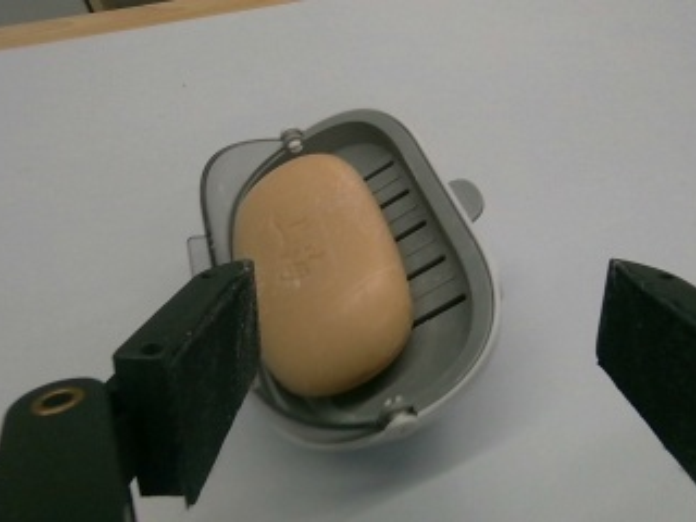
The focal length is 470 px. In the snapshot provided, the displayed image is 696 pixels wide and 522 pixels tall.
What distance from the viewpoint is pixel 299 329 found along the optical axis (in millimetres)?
149

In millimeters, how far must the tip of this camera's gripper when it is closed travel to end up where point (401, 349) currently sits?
45

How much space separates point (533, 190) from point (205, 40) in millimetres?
244

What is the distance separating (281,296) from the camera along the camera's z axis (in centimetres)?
15.4

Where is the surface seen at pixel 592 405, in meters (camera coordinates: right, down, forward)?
(0.095, 0.056, 0.177)

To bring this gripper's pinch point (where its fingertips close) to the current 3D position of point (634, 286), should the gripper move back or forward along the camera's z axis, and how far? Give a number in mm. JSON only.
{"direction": "back", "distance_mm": 28}

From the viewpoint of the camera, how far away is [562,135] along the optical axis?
26.9cm

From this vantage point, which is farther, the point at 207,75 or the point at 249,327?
the point at 207,75

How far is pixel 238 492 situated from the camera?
164 mm

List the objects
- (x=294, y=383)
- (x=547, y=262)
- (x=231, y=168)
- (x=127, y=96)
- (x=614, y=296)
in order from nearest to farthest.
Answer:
(x=614, y=296) < (x=294, y=383) < (x=231, y=168) < (x=547, y=262) < (x=127, y=96)

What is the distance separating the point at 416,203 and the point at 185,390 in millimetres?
131

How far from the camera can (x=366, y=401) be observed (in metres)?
0.14

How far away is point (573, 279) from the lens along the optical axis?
0.692ft

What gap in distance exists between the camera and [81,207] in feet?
0.79

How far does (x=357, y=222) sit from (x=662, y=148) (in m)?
0.21

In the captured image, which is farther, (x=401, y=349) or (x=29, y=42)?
(x=29, y=42)

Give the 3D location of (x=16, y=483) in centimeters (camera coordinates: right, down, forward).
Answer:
(-3.6, 2.4, 5.3)

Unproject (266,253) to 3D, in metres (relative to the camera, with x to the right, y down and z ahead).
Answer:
(-0.027, -0.003, 0.163)

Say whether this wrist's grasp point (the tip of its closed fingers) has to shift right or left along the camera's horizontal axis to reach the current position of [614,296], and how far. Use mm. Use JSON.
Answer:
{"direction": "right", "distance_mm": 36}

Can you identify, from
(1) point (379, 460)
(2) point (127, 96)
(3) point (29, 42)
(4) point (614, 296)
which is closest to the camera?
(4) point (614, 296)

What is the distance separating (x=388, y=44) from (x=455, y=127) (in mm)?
96

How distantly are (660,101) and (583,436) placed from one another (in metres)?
0.23

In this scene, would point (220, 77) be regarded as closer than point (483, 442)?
No

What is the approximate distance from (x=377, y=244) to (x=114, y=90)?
23.2cm

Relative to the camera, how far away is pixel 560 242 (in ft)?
0.73

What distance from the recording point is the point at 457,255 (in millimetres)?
166

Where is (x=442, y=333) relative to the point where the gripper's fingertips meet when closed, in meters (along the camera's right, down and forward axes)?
(0.014, 0.016, 0.041)
